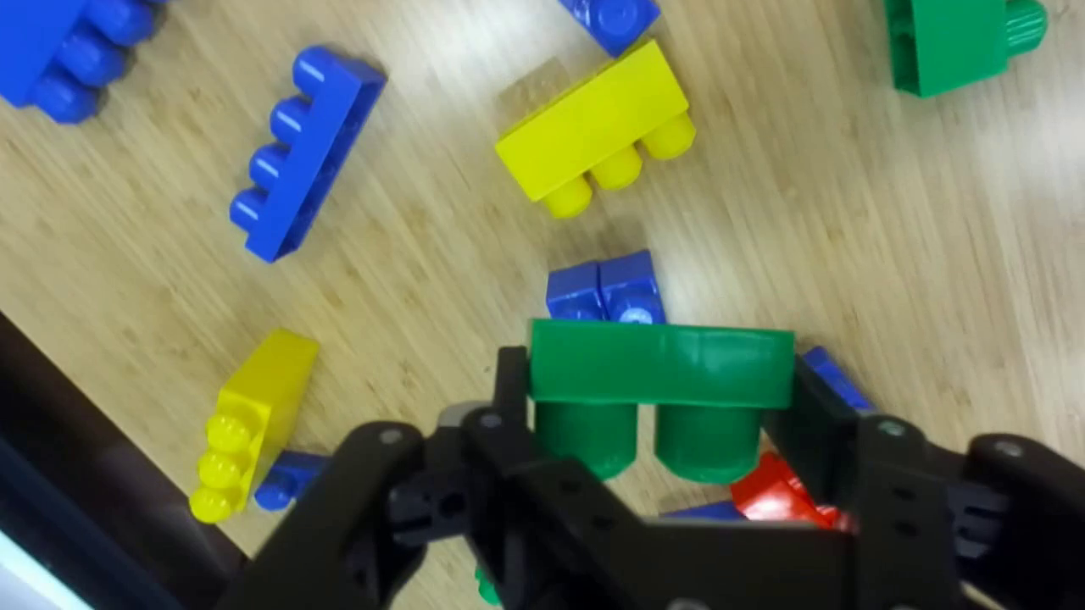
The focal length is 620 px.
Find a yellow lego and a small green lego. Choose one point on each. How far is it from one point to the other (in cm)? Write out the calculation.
Yellow lego: at (627, 107), depth ≈ 31.3 cm
Small green lego: at (954, 36), depth ≈ 28.7 cm
Difference across the image ≈ 14.9 cm
Depth difference = 31.3 - 28.7 = 2.6 cm
Straight-line distance = √(difference across the image² + depth difference²) = √(14.9² + 2.6²) = 15.1 cm
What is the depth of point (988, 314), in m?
0.382
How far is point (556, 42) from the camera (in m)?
0.330
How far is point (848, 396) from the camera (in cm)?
38.2
